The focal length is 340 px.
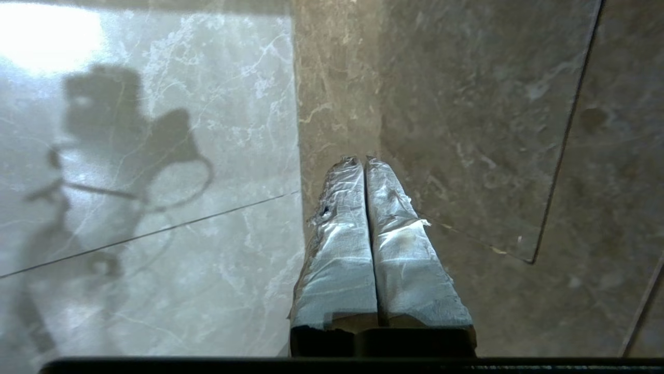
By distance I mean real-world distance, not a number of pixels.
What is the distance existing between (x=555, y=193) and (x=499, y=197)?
0.170 ft

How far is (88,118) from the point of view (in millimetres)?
461

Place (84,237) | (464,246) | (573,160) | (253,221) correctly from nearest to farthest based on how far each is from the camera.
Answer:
1. (573,160)
2. (464,246)
3. (84,237)
4. (253,221)

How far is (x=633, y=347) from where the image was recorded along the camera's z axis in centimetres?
27.5

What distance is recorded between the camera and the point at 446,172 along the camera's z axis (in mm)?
381

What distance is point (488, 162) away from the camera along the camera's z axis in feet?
1.106

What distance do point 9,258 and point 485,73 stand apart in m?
0.630

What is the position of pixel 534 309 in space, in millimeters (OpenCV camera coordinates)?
(203, 124, 336)

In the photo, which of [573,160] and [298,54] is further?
[298,54]

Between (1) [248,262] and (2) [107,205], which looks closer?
(2) [107,205]

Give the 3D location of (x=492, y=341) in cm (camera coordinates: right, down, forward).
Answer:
(18.4, 18.0, 38.8)

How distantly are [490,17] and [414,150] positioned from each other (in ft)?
0.531

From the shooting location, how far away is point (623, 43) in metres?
0.233

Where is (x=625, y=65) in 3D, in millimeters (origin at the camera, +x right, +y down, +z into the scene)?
(207, -87, 235)

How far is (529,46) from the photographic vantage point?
28.2cm

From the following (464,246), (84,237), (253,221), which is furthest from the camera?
(253,221)

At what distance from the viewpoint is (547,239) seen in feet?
1.014

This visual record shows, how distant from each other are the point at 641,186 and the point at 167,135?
0.578m

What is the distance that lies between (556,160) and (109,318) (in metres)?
0.656

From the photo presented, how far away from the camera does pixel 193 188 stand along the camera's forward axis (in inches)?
22.76

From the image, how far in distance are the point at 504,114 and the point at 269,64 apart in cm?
44.0

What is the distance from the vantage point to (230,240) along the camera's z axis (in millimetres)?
645

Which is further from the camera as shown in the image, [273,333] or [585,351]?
[273,333]
